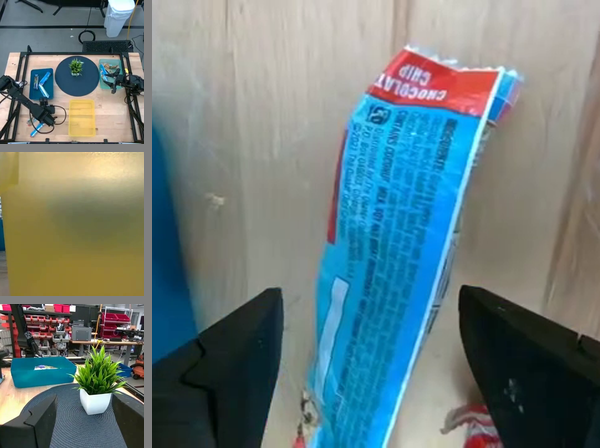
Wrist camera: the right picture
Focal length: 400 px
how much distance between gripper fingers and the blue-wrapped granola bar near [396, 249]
18 mm
